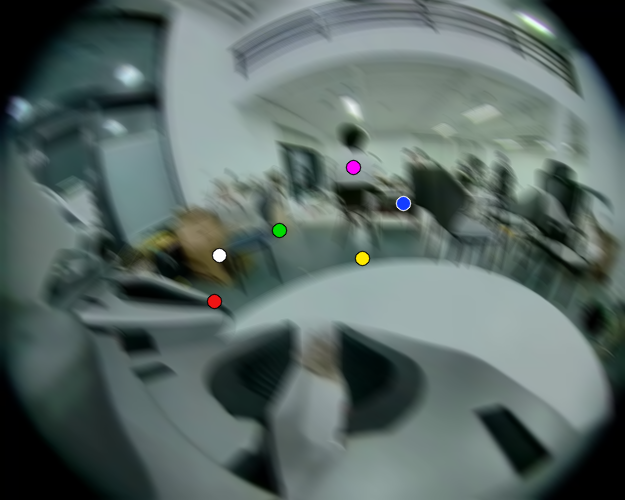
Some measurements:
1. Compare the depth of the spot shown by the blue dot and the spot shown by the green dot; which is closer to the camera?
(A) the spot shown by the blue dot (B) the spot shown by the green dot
(A)
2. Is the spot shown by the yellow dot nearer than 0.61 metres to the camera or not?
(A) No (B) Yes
(A)
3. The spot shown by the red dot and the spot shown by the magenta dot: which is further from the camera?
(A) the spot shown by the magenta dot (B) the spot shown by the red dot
(A)
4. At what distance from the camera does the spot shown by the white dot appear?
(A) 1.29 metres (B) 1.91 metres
(A)
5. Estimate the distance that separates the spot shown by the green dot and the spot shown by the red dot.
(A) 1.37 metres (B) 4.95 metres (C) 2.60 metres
(C)
